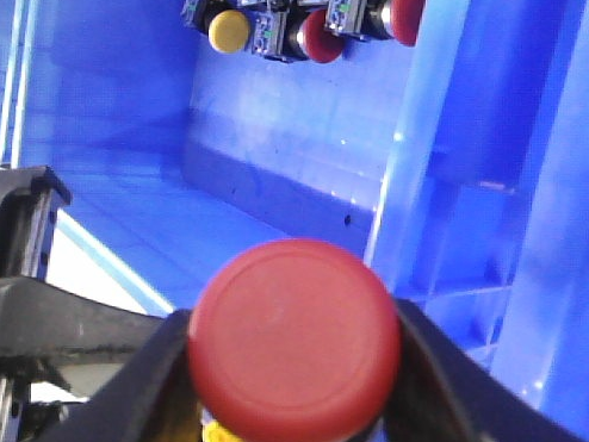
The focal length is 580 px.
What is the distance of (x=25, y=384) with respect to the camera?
0.147 metres

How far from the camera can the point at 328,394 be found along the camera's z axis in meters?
0.094

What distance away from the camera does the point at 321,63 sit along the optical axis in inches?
17.11

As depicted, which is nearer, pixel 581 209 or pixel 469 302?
pixel 581 209

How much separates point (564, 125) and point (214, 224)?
13.25 inches

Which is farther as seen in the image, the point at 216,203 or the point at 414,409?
the point at 216,203

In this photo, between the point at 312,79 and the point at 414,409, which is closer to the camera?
the point at 414,409

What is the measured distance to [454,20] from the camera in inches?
6.48

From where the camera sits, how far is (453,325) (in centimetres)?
21.7

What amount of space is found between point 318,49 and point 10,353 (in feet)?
1.039

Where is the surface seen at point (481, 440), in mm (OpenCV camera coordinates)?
(22, 26, 71)

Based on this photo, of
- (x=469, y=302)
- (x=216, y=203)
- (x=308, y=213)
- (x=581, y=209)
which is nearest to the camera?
(x=581, y=209)

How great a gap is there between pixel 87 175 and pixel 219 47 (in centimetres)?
17.1

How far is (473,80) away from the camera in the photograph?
0.169 m

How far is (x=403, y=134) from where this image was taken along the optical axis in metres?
0.176

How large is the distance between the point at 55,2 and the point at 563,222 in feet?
1.557

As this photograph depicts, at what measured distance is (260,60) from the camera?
1.620 ft

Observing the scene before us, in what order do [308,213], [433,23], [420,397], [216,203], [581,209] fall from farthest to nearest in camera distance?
1. [216,203]
2. [308,213]
3. [433,23]
4. [581,209]
5. [420,397]

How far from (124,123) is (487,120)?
0.442 meters

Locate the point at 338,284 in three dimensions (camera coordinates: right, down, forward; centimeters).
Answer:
(0.8, 1.1, 10.4)

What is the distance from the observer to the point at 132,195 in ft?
1.631

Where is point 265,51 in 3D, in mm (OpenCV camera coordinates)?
(-23, -131, 444)

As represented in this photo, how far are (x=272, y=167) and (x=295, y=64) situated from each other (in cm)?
8.4
